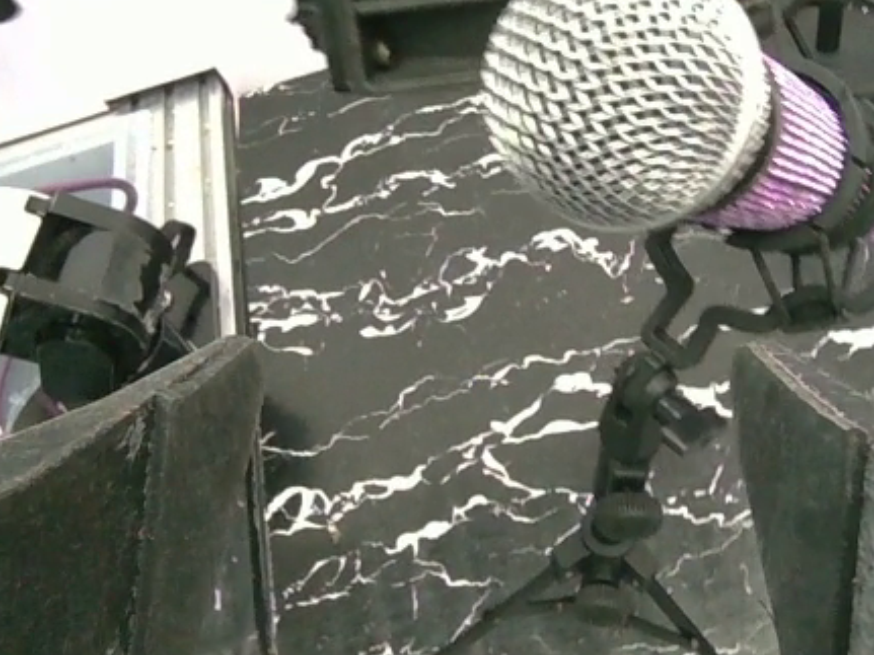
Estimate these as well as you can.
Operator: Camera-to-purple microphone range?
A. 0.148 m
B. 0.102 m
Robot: A. 0.148 m
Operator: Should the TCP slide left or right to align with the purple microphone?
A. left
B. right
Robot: B. right
